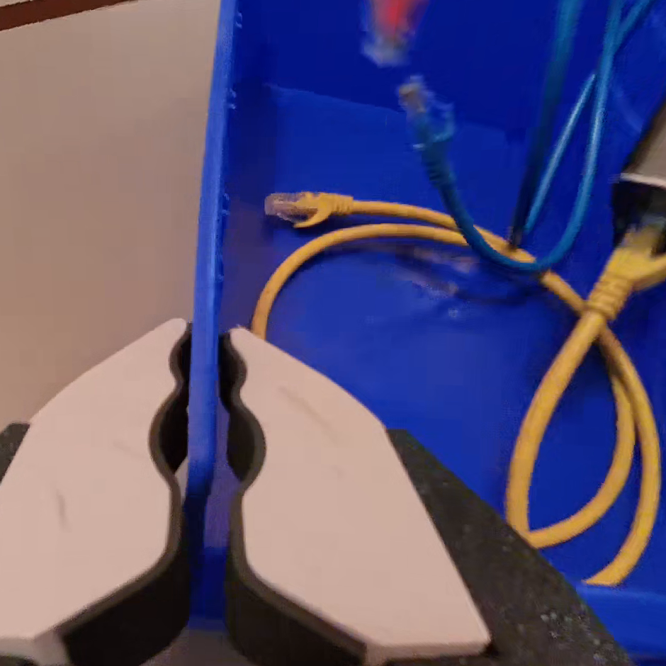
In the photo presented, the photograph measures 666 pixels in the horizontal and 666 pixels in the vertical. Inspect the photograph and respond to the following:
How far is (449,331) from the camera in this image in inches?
10.43

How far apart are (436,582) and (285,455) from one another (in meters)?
0.028

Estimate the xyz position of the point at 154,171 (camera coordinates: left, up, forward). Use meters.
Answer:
(0.088, 0.076, 0.267)

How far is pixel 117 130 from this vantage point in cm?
27.5

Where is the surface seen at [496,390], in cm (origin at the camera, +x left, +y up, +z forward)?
(-6.3, -2.6, 25.5)

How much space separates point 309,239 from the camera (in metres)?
0.269

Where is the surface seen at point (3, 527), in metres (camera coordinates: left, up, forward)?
(0.044, -0.026, 0.066)

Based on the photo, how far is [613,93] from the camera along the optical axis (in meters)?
0.326

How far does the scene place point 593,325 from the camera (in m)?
0.211

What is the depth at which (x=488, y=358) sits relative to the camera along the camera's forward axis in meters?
0.264

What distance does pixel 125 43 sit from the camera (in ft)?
1.030

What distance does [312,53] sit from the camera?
0.318 m

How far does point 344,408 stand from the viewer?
0.100 metres
